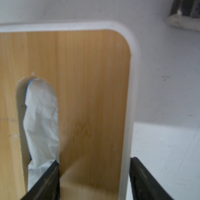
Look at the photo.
<question>Which is at a greater distance from the camera, the tissue paper at (41, 118) or the spot at (148, 106)?</question>
<answer>The spot at (148, 106)</answer>
<question>Which is at a greater distance from the camera, the spot at (171, 111) or the spot at (108, 126)?</question>
<answer>The spot at (171, 111)</answer>
<question>Which is at a greater distance from the camera, the spot at (46, 75) or the spot at (148, 55)?</question>
<answer>The spot at (148, 55)</answer>
<question>Please report the distance between the lens and the spot at (10, 191).</question>
<answer>Roughly 8.6cm</answer>
<question>Compute the depth of the spot at (11, 121) in camera coordinates.</question>
<answer>Roughly 7.8cm</answer>
<question>how far away is the tissue paper at (41, 118) from the spot at (148, 55)</question>
<answer>Roughly 11.1cm</answer>
<question>If I drew a straight line from the spot at (11, 121) to the spot at (46, 75), how long would it be?</question>
<answer>Roughly 4.3cm</answer>
<question>What is the true 3D distance from the spot at (10, 191) to the spot at (148, 106)?</question>
<answer>Roughly 14.3cm</answer>
